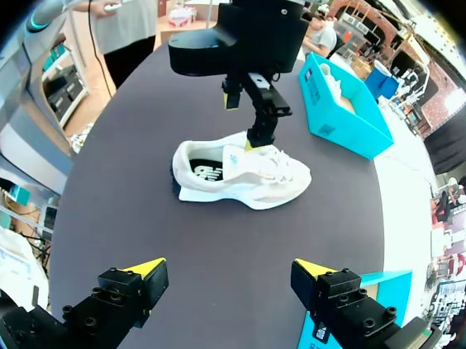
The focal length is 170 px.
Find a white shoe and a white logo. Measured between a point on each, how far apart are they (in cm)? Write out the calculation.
White shoe: pixel (262, 177), depth: about 29.0 cm
White logo: pixel (205, 172), depth: about 32.5 cm
Difference across the image: about 10.2 cm
Depth difference = 32.5 - 29.0 = 3.5 cm
Straight-line distance = sqrt(difference across the image^2 + depth difference^2) = sqrt(10.2^2 + 3.5^2) = 10.8 cm
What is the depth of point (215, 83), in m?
0.468
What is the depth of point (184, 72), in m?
0.111
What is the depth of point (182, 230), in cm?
32.7
